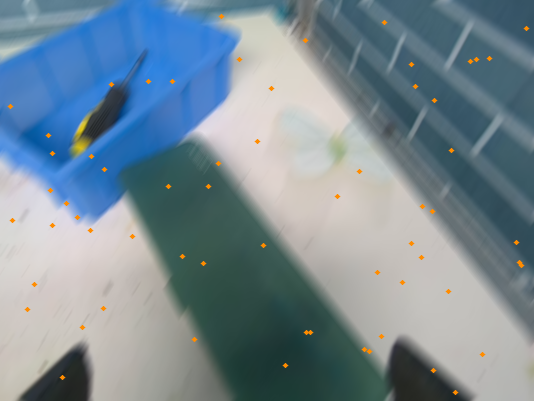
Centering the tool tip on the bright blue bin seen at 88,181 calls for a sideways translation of 9.7 centimetres left.
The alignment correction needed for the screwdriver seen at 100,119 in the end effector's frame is 11.1 centimetres left and 0.5 centimetres up.
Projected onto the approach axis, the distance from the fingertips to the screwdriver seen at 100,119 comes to 19.8 centimetres.
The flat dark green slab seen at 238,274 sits 10.2 centimetres from the gripper's fingertips.
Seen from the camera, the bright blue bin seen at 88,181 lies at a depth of 21.7 centimetres.
